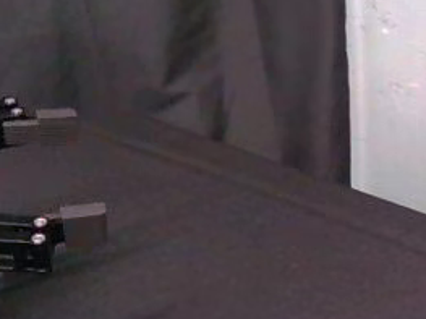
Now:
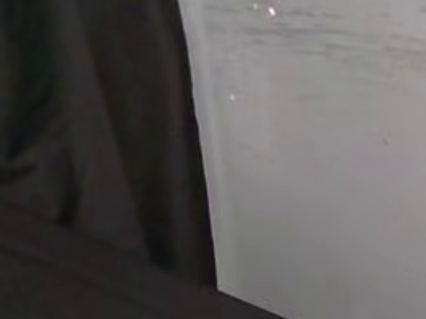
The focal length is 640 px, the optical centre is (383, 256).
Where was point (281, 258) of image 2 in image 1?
[421, 202]
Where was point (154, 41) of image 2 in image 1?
out of view
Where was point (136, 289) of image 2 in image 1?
[323, 202]
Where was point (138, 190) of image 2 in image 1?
[283, 124]
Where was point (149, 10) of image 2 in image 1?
out of view
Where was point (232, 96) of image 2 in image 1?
[386, 29]
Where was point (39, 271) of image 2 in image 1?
[218, 182]
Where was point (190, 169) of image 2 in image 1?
[336, 105]
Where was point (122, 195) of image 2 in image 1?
[267, 128]
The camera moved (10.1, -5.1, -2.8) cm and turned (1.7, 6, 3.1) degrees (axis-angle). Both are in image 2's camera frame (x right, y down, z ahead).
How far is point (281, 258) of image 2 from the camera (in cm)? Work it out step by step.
In image 1: (421, 202)
Lens distortion: small
Corrected for the turn = (421, 202) rotated by (-1.7, -6, -3.1) degrees = (351, 221)
Shift in x = 351 - 281 = 70 px
Pixels from centre = 351 - 383 = -32 px
Depth = (focal length · move right - pixels from centre · move ahead) / shift = (640 · 10.1 - (-32) · (-2.8)) / 70 = (6464 - 89.6) / 70 = 6374.4 / 70 = 91.1 cm
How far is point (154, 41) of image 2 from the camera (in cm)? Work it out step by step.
In image 1: out of view, so can't triangulate
Estimated depth ≈ 78.7 cm
